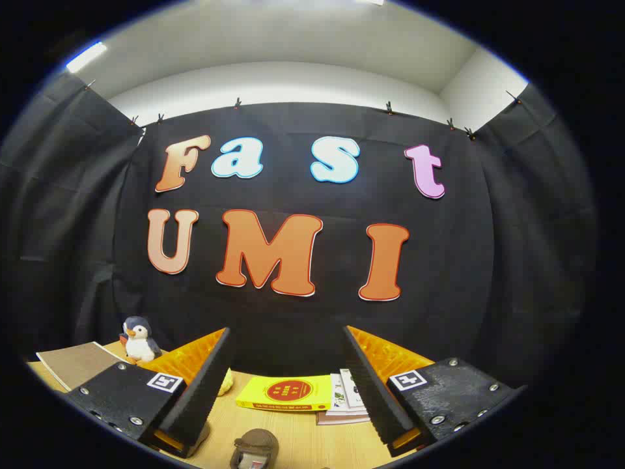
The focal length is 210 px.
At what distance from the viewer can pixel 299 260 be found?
0.72 metres

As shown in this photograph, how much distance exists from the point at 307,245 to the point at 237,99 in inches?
41.51

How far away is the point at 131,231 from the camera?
823mm

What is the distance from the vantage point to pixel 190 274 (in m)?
0.75

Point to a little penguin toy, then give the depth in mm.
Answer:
[139, 338], 452 mm

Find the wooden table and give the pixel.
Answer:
(316, 443)

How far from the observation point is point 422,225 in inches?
28.78

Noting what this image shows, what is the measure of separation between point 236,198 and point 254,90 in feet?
2.80

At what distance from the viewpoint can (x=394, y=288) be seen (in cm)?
69.8

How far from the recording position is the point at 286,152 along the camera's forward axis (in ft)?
2.66

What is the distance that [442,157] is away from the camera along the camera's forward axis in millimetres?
774

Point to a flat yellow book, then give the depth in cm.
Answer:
(286, 393), 42.4 cm

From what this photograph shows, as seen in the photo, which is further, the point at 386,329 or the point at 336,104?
the point at 336,104

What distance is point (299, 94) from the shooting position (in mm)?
926

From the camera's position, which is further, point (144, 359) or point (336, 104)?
point (336, 104)

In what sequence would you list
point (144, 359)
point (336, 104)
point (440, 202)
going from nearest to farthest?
point (144, 359)
point (440, 202)
point (336, 104)

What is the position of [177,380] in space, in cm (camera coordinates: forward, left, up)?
(5.7, 5.7, -7.3)

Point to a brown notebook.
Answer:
(78, 363)

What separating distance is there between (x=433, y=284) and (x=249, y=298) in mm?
689

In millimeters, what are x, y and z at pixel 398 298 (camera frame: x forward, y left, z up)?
(695, -315, -255)

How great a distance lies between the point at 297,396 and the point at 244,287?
0.47 meters
